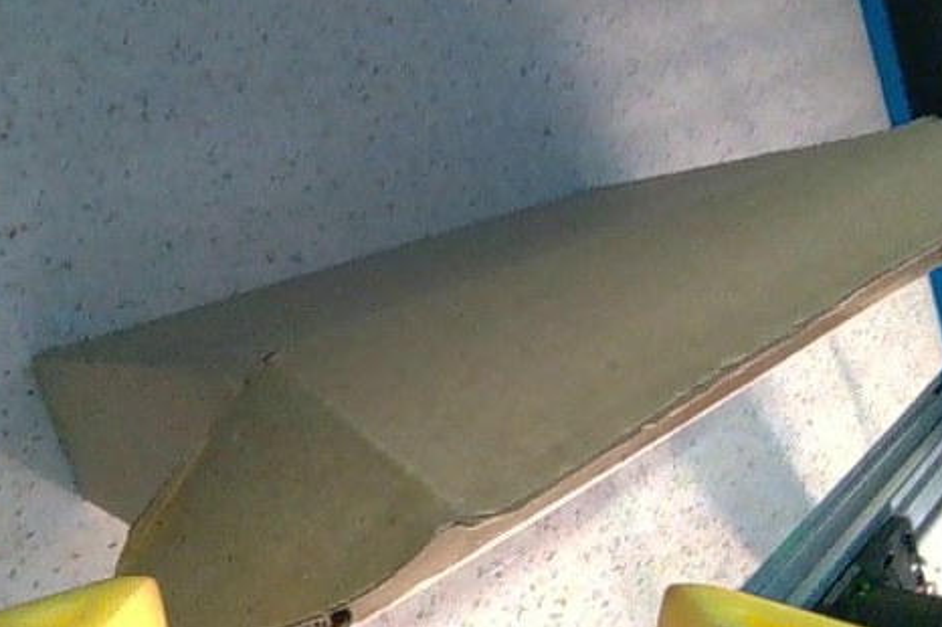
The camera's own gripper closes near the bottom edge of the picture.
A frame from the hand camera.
Checking: how far is the cardboard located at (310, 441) from my camera right now? I need it in millimetres.

127

Is the target, the cardboard, left or right of where the fingers are?

left

